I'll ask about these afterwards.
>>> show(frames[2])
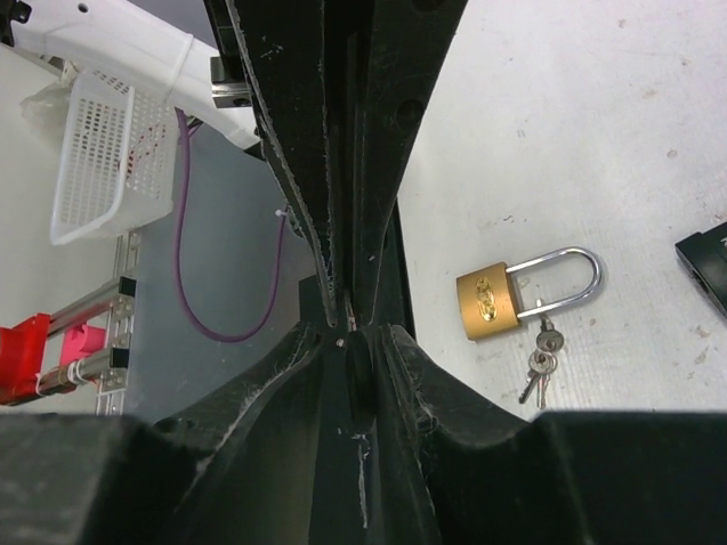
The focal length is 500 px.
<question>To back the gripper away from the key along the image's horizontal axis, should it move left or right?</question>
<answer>left</answer>
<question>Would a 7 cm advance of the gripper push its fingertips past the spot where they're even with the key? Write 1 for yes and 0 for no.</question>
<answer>0</answer>
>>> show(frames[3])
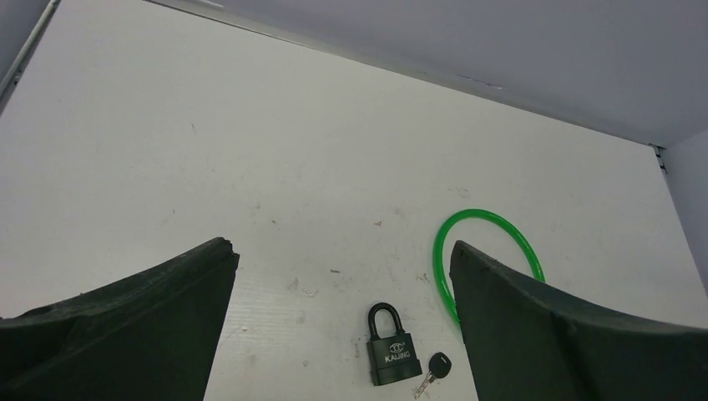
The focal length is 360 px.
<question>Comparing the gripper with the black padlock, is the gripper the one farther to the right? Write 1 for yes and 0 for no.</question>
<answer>0</answer>
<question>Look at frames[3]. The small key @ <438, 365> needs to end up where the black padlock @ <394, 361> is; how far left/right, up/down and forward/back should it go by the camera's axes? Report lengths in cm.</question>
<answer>left 5.9, then up 2.2, then back 3.7</answer>
